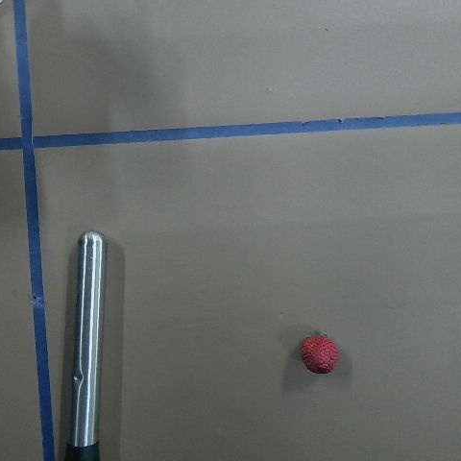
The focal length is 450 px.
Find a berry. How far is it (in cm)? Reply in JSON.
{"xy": [318, 351], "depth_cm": 35.6}
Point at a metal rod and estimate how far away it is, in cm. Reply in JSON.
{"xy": [91, 244], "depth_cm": 36.0}
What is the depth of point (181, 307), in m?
0.379
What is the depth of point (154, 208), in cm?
37.8
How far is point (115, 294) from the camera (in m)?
0.378
